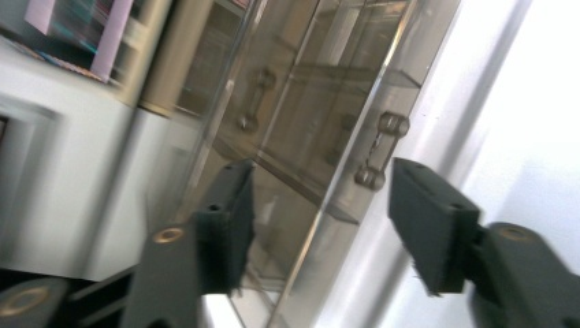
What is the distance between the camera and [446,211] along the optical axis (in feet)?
0.232

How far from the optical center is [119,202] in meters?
1.118

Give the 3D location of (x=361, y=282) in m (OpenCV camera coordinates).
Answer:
(0.041, 0.068, 0.171)

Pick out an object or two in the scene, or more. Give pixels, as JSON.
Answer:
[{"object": "smoky transparent acrylic drawer box", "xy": [301, 116]}]

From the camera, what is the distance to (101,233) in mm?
1127

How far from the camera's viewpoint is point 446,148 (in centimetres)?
15.5

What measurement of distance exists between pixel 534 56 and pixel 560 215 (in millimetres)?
73

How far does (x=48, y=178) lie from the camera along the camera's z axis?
1.012 meters

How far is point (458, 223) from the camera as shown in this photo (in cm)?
6.9

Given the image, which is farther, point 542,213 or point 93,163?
point 93,163

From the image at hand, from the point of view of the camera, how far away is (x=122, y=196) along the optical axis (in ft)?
3.650

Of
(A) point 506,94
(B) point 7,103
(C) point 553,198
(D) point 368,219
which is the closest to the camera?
(C) point 553,198

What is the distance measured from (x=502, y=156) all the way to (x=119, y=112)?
1150 mm

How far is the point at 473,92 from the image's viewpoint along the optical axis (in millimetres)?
152

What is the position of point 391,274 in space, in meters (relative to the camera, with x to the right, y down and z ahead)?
(0.054, 0.059, 0.158)

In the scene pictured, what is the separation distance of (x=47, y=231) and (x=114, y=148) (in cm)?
38.6

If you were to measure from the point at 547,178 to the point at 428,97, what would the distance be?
72mm

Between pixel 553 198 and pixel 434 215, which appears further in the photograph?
pixel 553 198
